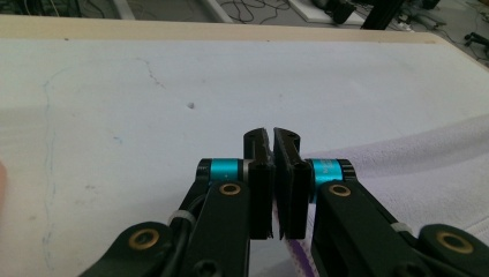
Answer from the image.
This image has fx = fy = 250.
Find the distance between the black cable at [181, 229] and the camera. 7.4 centimeters.
